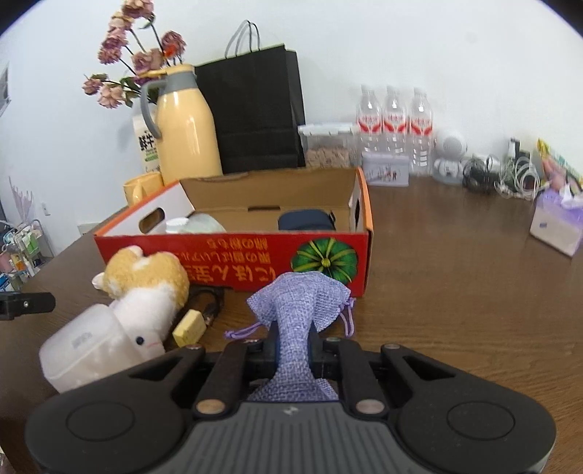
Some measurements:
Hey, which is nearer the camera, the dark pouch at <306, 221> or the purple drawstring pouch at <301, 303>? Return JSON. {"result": "purple drawstring pouch"}
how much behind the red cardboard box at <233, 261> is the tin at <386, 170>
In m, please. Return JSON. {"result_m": 0.274}
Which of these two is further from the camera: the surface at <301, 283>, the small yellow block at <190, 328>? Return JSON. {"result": "small yellow block at <190, 328>"}
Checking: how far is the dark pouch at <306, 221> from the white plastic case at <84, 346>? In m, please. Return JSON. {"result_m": 0.276}
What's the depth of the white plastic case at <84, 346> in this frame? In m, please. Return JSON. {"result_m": 0.117}
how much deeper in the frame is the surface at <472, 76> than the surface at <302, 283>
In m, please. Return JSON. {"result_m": 0.293}
